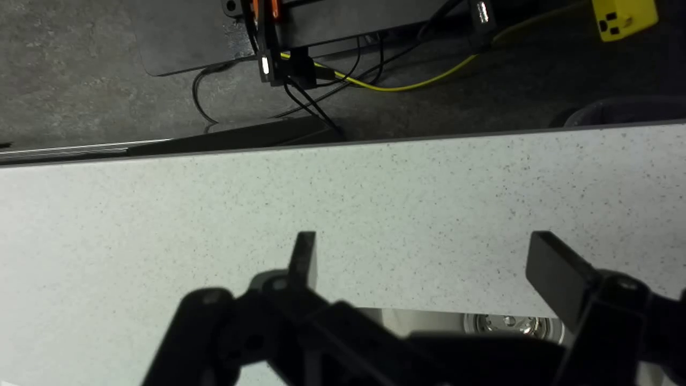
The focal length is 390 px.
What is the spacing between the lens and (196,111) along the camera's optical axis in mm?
1341

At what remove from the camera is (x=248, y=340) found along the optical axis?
11.3 centimetres

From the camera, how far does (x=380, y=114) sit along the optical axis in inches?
47.29

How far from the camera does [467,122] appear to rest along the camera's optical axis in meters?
1.14

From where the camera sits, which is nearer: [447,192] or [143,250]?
[447,192]

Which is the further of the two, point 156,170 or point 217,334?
point 156,170

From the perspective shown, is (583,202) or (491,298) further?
(491,298)

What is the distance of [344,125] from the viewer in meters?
1.24

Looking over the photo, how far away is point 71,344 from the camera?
48.3 centimetres

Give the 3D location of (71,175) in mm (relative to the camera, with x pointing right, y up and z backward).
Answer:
(-289, 20, -416)

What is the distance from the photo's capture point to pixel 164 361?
0.09 m

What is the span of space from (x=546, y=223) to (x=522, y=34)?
93.9cm

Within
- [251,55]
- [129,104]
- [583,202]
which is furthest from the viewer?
[129,104]

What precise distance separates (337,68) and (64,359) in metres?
0.95

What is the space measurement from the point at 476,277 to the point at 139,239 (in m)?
0.34

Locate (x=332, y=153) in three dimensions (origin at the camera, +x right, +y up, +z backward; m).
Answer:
(-0.011, 0.035, -0.335)

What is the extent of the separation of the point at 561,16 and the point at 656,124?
92.8cm

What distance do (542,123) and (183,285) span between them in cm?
103.1

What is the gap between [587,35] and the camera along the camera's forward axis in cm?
102.0

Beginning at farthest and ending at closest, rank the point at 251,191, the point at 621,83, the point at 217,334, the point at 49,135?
the point at 49,135, the point at 621,83, the point at 251,191, the point at 217,334

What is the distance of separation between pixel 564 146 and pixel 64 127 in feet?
5.74

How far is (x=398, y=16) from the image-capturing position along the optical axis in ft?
1.32

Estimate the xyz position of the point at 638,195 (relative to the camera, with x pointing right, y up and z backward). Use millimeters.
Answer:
(211, -1, -283)
